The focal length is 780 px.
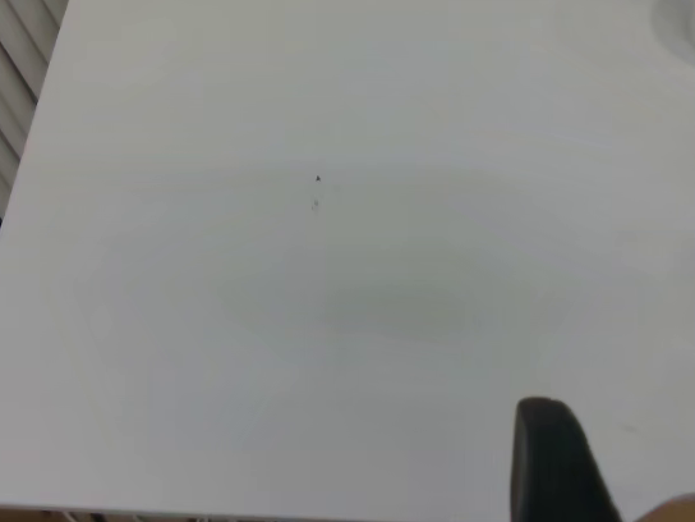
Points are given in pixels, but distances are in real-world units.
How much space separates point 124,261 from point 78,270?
0.03 m

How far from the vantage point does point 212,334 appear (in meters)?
0.51

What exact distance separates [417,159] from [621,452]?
241mm

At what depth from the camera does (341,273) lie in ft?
1.73

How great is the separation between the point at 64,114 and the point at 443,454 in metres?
0.38

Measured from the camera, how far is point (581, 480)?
9.8 cm

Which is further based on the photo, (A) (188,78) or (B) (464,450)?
(A) (188,78)

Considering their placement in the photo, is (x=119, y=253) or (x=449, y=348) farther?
(x=119, y=253)

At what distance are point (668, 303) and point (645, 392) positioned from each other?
0.206ft

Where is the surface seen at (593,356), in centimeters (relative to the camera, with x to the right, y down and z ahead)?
(15.5, 6.0, 48.8)

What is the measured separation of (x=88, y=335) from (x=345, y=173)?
0.674ft

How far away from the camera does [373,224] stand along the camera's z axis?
541mm

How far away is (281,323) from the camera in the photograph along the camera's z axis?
51.3 centimetres

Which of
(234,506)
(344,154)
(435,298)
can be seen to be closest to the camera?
(234,506)

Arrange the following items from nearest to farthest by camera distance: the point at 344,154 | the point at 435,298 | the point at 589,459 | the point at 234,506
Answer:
the point at 589,459, the point at 234,506, the point at 435,298, the point at 344,154

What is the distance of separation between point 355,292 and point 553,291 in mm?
130

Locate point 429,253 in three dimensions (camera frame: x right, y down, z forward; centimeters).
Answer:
(5.6, -0.5, 52.8)

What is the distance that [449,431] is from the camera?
473mm

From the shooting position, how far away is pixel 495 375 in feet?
1.60

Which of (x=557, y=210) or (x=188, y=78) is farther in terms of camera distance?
(x=188, y=78)

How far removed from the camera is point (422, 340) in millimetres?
501

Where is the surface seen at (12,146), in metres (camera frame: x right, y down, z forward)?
(-0.431, -0.147, 1.037)

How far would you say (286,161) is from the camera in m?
0.57
